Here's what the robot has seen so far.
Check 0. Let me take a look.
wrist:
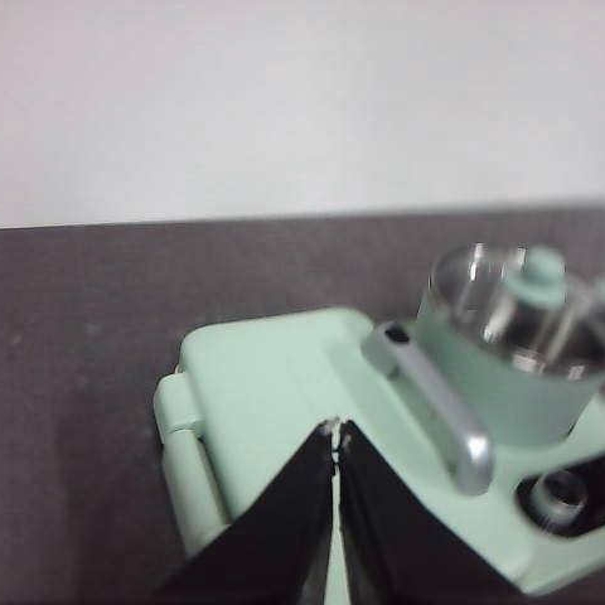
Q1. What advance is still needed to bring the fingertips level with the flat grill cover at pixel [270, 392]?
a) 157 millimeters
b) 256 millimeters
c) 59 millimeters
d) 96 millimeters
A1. b

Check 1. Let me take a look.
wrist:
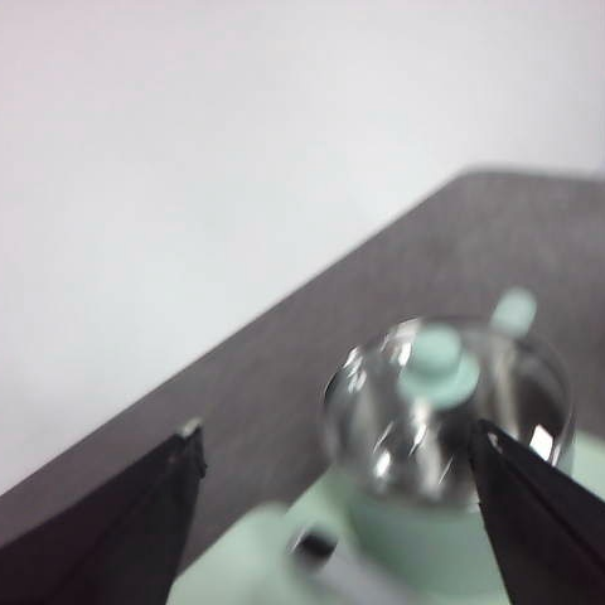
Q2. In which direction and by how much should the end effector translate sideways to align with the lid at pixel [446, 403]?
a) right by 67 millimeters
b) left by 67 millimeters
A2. a

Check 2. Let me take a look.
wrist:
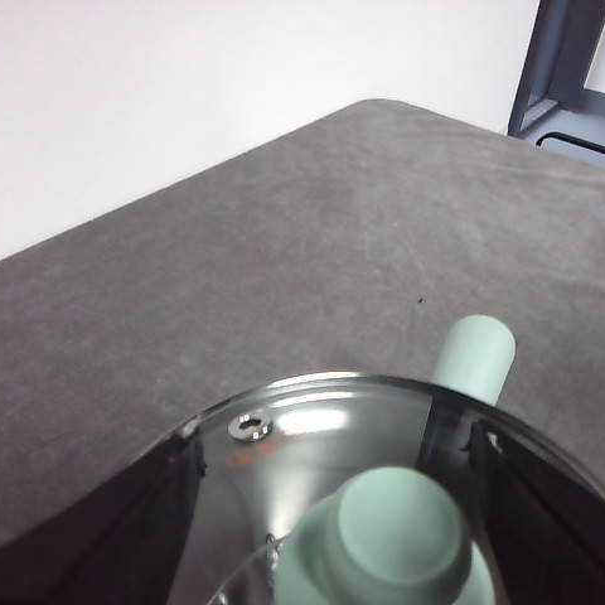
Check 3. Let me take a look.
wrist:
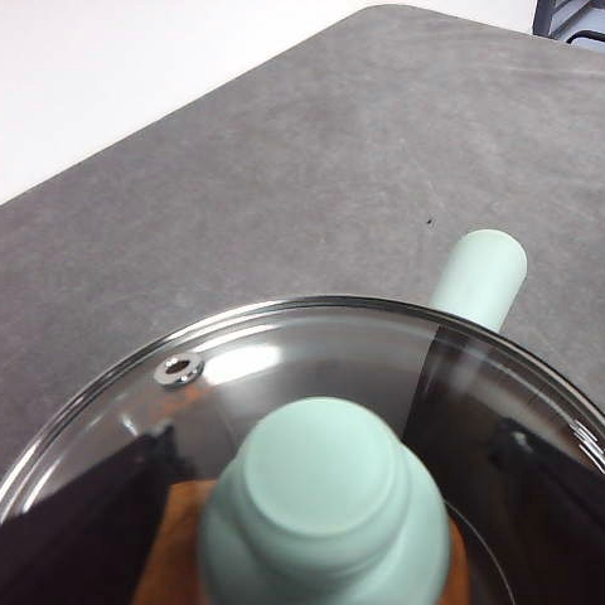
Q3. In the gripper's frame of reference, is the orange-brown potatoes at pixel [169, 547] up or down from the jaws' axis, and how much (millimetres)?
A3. Down by 7 millimeters

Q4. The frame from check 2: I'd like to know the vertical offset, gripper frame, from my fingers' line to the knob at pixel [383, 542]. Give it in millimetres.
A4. Down by 12 millimeters

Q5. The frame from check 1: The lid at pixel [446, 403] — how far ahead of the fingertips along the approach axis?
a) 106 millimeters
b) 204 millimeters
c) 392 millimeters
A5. b

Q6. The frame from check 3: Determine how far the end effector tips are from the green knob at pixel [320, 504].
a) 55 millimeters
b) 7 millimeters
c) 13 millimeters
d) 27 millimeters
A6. d

